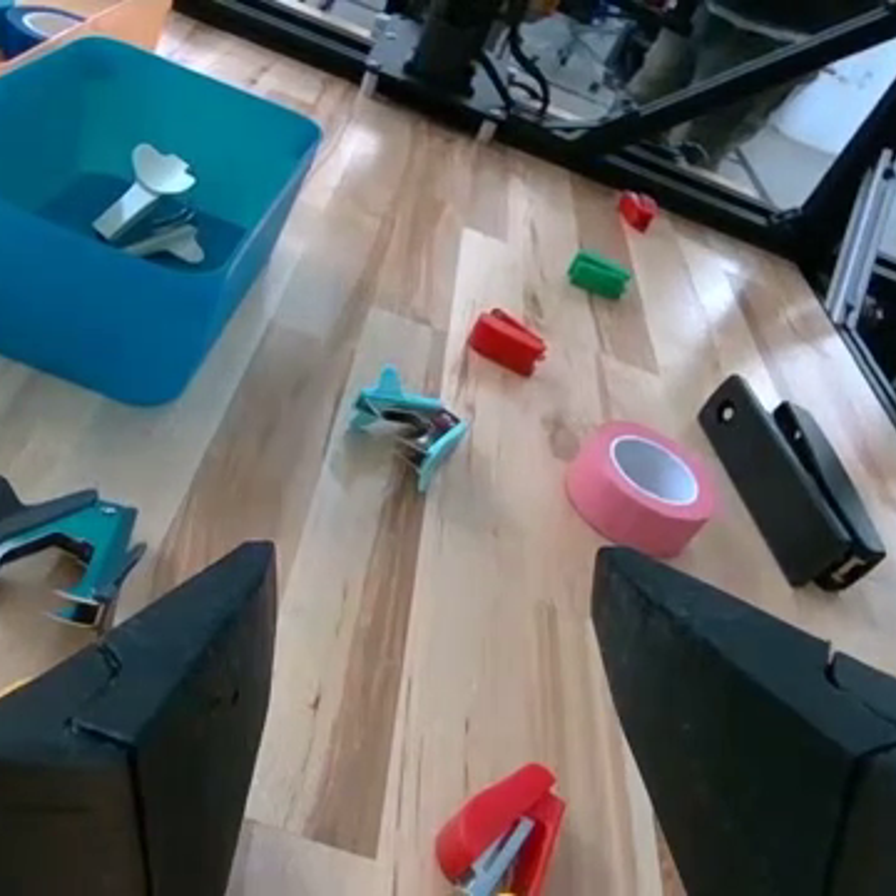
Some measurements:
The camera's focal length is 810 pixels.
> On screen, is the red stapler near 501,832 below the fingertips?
Yes
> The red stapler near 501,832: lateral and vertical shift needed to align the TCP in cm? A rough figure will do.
3 centimetres right; 11 centimetres down
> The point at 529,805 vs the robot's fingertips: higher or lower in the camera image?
Lower
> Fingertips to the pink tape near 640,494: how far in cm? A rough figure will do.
Around 25 centimetres
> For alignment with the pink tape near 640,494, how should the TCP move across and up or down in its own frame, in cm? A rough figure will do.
10 centimetres right; 8 centimetres down
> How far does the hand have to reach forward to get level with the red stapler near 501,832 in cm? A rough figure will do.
Around 7 centimetres
